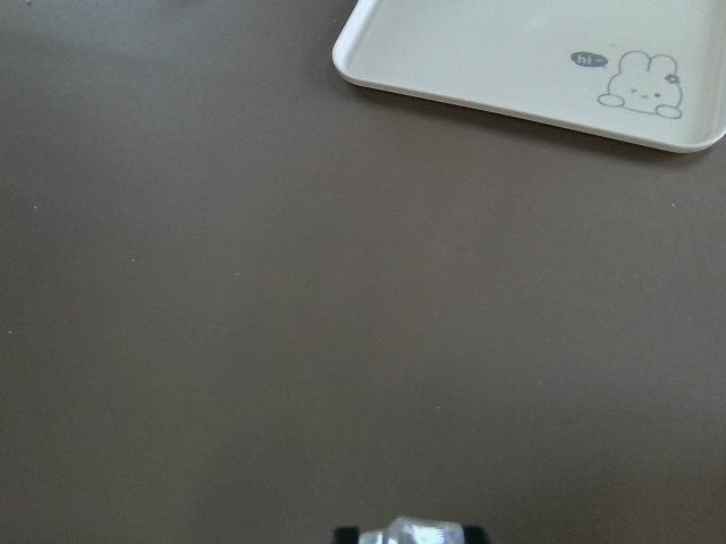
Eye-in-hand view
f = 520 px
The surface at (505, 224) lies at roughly 14.5 inches from the camera.
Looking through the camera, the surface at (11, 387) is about 14.2 inches away.
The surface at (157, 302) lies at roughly 14.8 inches from the camera.
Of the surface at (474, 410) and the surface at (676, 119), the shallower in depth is the surface at (474, 410).
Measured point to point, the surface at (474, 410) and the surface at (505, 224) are 5.2 inches apart.
